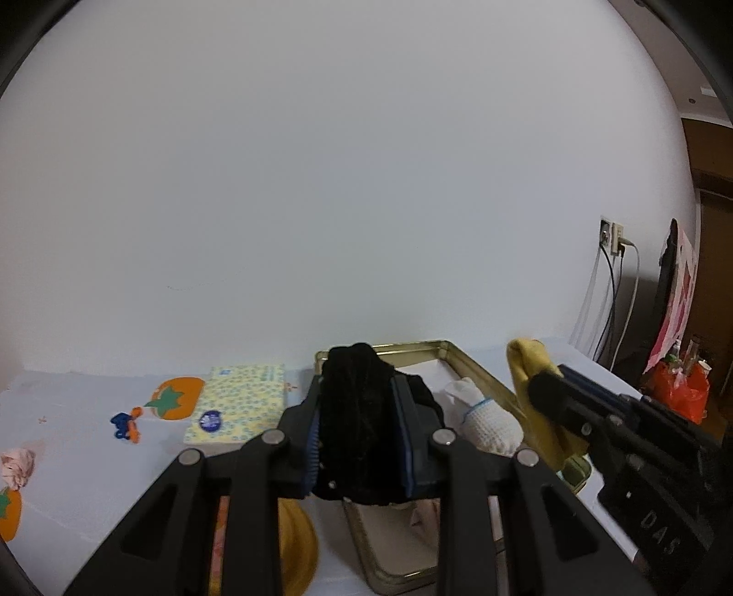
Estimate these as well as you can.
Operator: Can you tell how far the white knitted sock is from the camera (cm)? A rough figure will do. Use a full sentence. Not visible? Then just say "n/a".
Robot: The picture puts the white knitted sock at a depth of 24 cm.
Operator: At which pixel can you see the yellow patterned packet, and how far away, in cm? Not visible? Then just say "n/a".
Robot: [242, 404], 23 cm
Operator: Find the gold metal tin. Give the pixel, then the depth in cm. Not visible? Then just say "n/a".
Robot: [476, 366], 34 cm
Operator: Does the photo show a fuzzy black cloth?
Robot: Yes
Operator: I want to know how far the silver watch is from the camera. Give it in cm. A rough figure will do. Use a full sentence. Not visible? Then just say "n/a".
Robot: n/a
